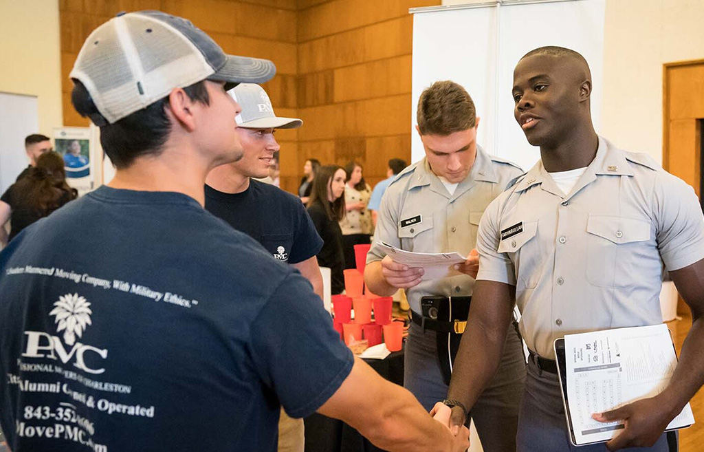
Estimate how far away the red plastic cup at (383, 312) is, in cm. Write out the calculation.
Endpoints: (382, 296), (382, 325)
Physical size ~ 13.0 cm
Size in the image = 325 - 296 = 29 px
Focal length ~ 630 px
Depth = focal length * physical size / size in the image = 630 * 13.0 / 29 = 282.4 cm
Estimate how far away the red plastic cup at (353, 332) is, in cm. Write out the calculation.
Endpoints: (350, 322), (350, 346)
Physical size ~ 11.0 cm
Size in the image = 346 - 322 = 24 px
Depth = focal length * physical size / size in the image = 630 * 11.0 / 24 = 288.8 cm
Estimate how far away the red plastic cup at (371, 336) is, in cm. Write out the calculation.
Endpoints: (372, 322), (372, 346)
Physical size ~ 11.4 cm
Size in the image = 346 - 322 = 24 px
Depth = focal length * physical size / size in the image = 630 * 11.4 / 24 = 299.2 cm
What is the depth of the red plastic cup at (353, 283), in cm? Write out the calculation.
Endpoints: (353, 269), (353, 297)
Physical size ~ 13.8 cm
Size in the image = 297 - 269 = 28 px
Depth = focal length * physical size / size in the image = 630 * 13.8 / 28 = 310.5 cm
